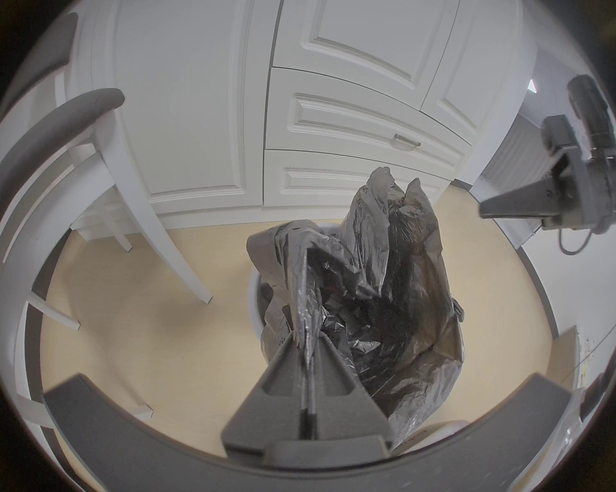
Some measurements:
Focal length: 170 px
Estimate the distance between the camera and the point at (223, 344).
about 32.5 cm
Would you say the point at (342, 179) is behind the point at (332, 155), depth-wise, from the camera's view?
yep
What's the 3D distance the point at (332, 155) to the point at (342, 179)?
about 9.6 cm
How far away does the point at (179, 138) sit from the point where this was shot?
about 27.1 cm
